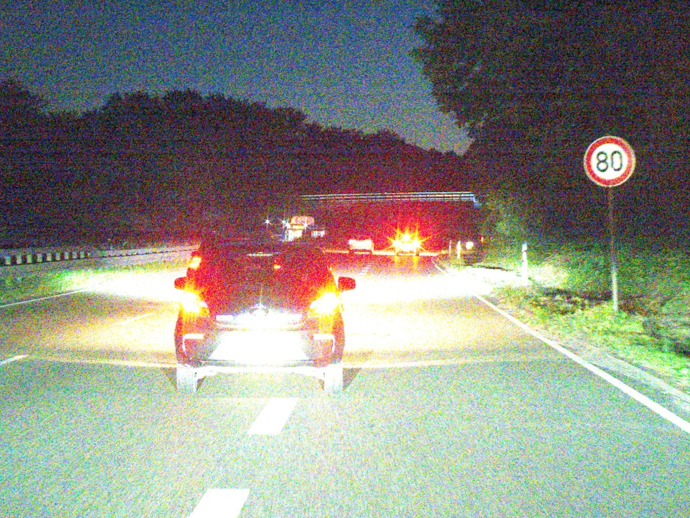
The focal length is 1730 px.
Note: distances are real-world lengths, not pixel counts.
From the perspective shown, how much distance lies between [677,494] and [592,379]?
27.8 ft

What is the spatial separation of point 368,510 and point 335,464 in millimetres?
1982

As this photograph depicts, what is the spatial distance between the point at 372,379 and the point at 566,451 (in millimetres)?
6614

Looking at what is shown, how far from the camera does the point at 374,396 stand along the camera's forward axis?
55.2ft

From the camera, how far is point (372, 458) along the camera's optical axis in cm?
1206

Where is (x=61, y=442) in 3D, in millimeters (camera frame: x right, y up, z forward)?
(-2114, -1359, 12932)

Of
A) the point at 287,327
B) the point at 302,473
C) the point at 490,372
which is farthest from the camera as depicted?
the point at 490,372

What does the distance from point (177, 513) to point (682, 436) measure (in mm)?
5257

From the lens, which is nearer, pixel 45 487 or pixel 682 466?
pixel 45 487

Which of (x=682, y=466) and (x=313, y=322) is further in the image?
(x=313, y=322)

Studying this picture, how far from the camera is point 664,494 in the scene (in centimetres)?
1055

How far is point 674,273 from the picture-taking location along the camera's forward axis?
125 feet

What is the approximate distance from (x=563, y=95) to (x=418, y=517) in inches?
1458

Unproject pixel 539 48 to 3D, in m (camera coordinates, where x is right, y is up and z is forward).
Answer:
(4.56, 4.89, 40.62)

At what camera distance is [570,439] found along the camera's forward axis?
13297mm

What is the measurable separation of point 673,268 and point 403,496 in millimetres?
30675

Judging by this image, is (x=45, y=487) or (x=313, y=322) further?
(x=313, y=322)

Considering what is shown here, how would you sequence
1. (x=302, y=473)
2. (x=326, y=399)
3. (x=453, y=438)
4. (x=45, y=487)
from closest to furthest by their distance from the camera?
1. (x=45, y=487)
2. (x=302, y=473)
3. (x=453, y=438)
4. (x=326, y=399)

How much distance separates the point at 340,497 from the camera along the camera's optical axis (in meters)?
10.2

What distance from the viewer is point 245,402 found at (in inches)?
628

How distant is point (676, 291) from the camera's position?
121ft

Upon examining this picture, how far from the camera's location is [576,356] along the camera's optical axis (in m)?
22.6

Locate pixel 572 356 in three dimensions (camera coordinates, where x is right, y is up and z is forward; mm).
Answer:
(2996, -1268, 22737)
